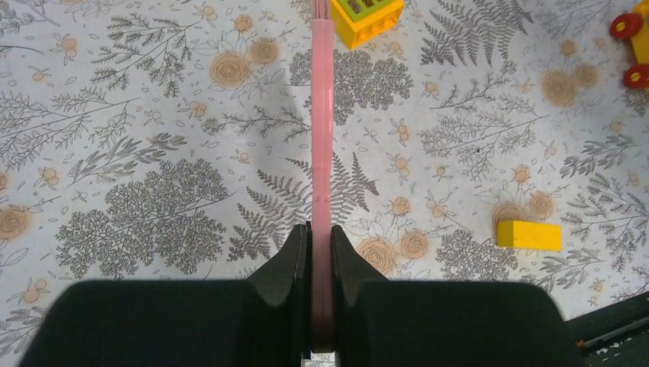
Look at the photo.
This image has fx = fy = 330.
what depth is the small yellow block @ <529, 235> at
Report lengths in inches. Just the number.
12.2
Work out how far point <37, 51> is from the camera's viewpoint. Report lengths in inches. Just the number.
12.5
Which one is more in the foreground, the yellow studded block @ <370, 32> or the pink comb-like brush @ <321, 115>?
pink comb-like brush
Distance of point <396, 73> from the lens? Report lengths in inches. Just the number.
14.0
